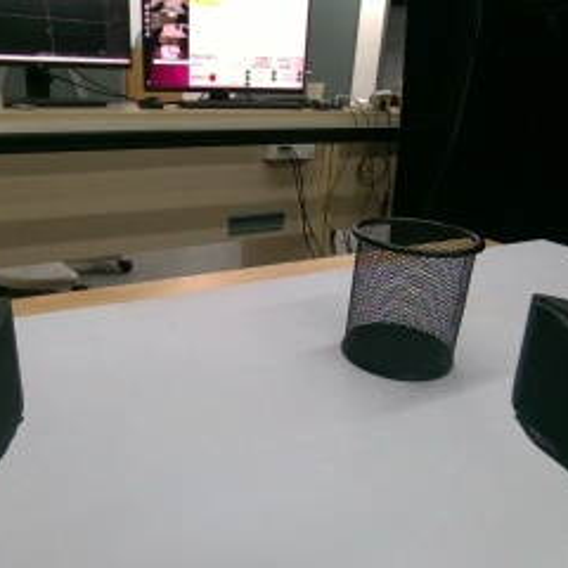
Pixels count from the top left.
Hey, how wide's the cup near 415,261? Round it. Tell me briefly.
Around 7cm, I'd say.
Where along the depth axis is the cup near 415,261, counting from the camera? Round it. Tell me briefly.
Estimated at 33cm.
